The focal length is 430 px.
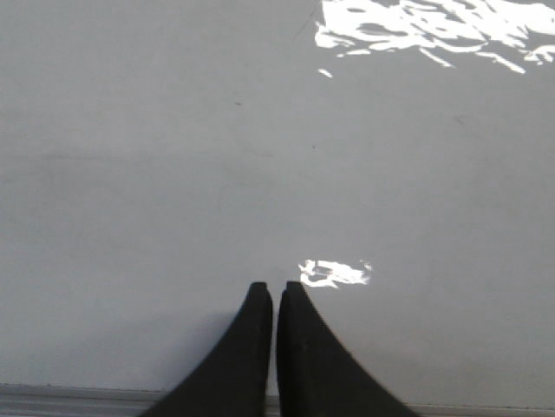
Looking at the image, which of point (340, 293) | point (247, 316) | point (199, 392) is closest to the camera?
point (199, 392)

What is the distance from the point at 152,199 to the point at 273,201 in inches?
1.75

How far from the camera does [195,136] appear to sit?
0.161 m

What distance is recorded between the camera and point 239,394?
0.066 m

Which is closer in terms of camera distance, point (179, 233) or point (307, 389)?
point (307, 389)

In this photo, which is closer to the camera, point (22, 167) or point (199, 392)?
point (199, 392)

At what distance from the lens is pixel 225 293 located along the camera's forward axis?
15.4cm

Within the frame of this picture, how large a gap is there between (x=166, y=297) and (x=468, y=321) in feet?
0.363

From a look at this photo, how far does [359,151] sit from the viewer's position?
6.38 inches

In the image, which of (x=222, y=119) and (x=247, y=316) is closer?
(x=247, y=316)

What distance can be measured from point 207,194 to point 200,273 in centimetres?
2.9

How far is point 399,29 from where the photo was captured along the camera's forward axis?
169 millimetres

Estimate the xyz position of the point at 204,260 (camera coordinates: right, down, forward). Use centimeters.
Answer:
(-2.7, 2.5, 15.5)

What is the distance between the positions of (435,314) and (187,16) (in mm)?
145

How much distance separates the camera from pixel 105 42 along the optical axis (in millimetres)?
165

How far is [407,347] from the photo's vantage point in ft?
0.512

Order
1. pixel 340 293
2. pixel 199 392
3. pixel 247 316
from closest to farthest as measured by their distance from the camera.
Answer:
pixel 199 392 → pixel 247 316 → pixel 340 293

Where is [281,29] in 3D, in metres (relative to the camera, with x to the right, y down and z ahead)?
(0.001, -0.063, 0.168)

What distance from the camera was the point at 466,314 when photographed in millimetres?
155

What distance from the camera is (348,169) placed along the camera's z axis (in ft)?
0.528

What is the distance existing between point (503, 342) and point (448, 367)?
0.071ft

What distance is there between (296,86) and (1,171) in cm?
11.3

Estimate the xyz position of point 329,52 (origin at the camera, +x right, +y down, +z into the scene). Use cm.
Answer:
(2.0, -5.4, 16.7)
